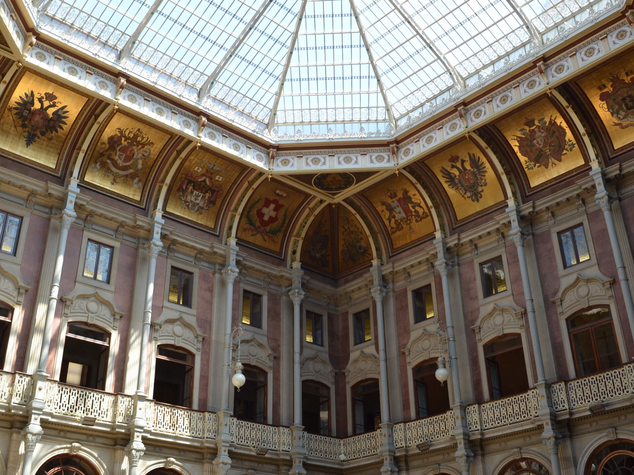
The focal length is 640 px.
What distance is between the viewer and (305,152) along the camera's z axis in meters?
23.9

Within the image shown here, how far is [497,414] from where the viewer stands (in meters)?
19.9

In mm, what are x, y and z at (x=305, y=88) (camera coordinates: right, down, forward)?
(-415, -5579, 24125)

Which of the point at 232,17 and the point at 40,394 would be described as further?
the point at 232,17

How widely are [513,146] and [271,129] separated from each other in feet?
28.9

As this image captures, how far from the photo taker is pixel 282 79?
24.0m

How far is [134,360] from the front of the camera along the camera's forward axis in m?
20.4

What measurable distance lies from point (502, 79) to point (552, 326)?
26.4ft

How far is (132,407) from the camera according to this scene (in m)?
19.3

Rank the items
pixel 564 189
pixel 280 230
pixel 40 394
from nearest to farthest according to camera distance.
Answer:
pixel 40 394
pixel 564 189
pixel 280 230

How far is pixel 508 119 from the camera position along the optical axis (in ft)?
71.1

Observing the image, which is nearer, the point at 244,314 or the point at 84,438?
the point at 84,438

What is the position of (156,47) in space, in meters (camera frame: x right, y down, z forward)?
(-5.32, -6.30, 21.25)

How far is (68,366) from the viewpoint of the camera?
858 inches

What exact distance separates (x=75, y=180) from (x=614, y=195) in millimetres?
16978

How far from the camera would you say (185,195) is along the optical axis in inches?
939

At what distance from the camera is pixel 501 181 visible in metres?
22.6

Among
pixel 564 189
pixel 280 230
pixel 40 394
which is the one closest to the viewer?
pixel 40 394

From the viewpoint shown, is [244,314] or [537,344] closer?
[537,344]

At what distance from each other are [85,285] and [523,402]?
14.1 m

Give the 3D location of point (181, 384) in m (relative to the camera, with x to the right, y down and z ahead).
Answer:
(-4.82, 5.23, 22.80)

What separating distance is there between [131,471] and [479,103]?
15.9 metres

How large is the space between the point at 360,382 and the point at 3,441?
12690 millimetres
